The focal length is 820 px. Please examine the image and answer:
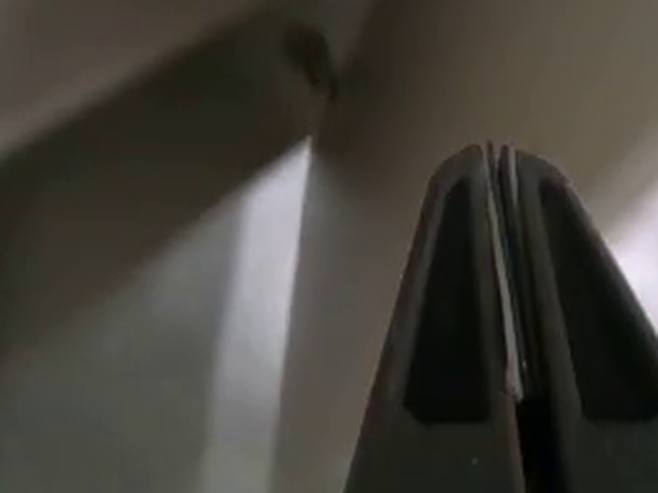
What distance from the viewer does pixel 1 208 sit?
67.0 centimetres

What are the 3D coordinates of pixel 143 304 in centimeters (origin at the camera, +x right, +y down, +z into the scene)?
(-16.9, 5.3, 79.8)

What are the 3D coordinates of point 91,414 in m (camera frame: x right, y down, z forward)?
(-0.199, 0.142, 0.735)

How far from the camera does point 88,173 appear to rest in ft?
2.322

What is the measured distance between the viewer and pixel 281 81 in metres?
0.769

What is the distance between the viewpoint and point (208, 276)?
32.73 inches

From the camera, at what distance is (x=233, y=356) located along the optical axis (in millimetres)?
795

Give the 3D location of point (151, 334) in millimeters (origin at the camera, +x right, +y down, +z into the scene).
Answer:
(-160, 80, 786)

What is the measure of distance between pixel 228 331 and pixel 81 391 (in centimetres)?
14.1

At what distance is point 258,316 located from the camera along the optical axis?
0.825 m

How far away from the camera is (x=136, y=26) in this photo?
457 millimetres

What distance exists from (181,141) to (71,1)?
30.4 cm

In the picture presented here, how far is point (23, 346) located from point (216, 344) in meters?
0.204

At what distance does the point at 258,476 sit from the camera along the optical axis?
0.749 m

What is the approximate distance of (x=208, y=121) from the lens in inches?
30.30
